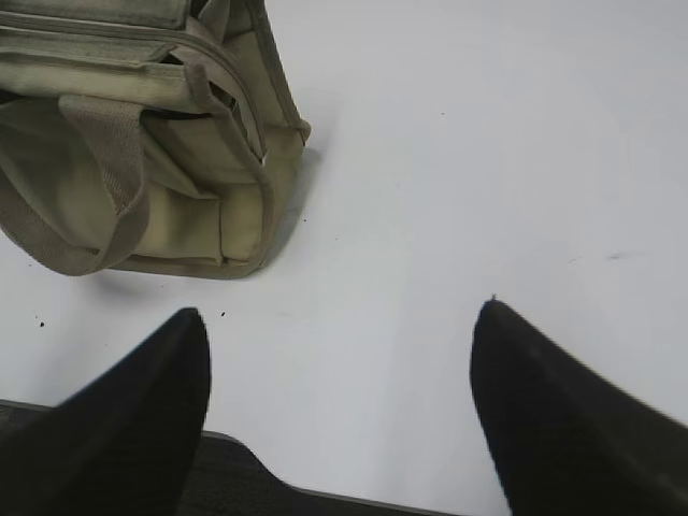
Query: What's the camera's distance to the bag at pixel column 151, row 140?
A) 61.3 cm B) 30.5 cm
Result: B
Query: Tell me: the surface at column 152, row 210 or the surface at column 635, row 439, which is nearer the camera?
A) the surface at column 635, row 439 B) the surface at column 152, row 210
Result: A
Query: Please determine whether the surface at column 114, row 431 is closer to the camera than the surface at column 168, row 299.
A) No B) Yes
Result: B
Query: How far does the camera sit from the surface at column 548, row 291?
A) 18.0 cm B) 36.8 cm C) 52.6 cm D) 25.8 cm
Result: B
